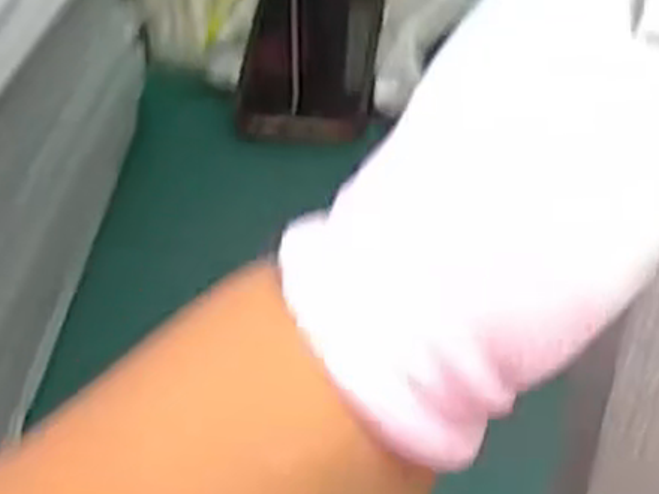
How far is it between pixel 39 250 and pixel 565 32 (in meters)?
0.407

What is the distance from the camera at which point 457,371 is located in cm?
22.0

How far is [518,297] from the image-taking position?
8.59 inches

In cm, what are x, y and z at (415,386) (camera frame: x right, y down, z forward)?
(1.7, 2.7, 21.8)

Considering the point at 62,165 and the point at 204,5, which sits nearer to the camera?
the point at 62,165

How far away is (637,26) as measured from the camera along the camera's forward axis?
0.740 feet

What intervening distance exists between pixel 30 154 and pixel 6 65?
49 mm

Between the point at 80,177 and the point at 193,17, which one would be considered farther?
the point at 193,17

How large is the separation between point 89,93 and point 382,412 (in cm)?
45.0

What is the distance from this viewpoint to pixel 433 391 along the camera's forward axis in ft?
0.726

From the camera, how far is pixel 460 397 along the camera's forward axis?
0.225m

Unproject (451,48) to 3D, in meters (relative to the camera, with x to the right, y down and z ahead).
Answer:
(0.026, -0.042, 0.241)

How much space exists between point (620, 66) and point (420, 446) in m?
0.087

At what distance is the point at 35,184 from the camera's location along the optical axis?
0.576m

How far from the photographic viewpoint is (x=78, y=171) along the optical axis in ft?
2.054

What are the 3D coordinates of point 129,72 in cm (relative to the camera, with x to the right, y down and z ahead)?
(-11.8, -10.4, 69.3)

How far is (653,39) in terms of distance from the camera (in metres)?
0.225

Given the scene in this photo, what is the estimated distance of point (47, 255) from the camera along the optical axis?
59.9 cm

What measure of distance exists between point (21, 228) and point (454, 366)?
15.29 inches
